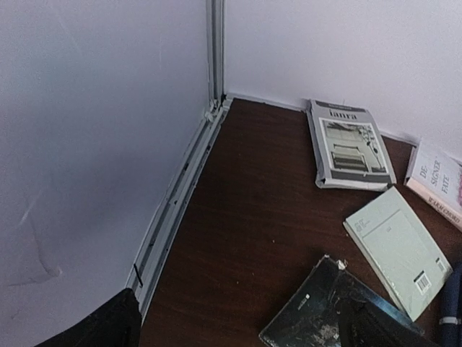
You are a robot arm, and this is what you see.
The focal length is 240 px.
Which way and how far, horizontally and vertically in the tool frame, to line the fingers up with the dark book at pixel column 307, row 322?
right: 9 centimeters, down: 20 centimeters
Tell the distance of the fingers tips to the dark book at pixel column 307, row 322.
25 centimeters
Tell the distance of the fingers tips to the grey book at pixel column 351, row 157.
42 centimeters
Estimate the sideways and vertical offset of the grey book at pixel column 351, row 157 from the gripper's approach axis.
right: 22 centimeters, down: 5 centimeters
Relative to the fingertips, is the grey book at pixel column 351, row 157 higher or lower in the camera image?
higher
